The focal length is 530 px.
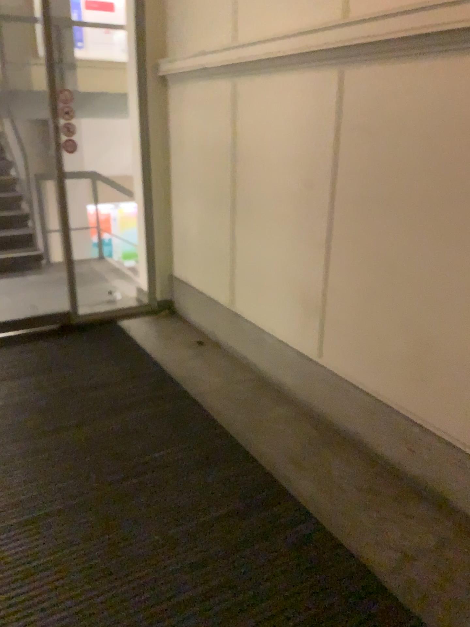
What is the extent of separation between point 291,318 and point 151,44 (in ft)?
8.40

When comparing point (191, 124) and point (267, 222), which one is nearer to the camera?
point (267, 222)

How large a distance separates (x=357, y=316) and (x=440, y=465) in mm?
709

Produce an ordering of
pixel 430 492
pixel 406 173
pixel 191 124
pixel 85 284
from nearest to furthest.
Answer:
pixel 406 173
pixel 430 492
pixel 191 124
pixel 85 284

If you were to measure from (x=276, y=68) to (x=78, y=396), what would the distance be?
203cm

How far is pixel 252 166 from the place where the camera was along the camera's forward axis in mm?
2953

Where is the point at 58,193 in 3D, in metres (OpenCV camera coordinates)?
(-1.20, -0.77, 3.59)

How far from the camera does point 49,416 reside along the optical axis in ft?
8.95

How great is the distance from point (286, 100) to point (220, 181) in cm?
81

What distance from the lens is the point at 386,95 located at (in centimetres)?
203

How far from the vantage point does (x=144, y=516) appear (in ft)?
6.71

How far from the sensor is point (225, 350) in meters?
3.53

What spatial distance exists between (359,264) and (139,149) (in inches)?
98.8

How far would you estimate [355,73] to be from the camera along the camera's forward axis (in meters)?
2.16

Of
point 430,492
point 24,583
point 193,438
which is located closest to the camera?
point 24,583

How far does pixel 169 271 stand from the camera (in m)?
4.30

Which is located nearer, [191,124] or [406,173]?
[406,173]

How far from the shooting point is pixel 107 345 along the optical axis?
3.62m

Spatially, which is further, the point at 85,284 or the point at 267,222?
the point at 85,284

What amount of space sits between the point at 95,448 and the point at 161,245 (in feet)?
7.07

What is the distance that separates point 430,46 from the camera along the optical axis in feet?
6.00

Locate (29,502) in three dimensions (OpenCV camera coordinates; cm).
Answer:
(-83, 79, 212)

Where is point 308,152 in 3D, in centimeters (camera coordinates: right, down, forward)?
(35, -74, 250)
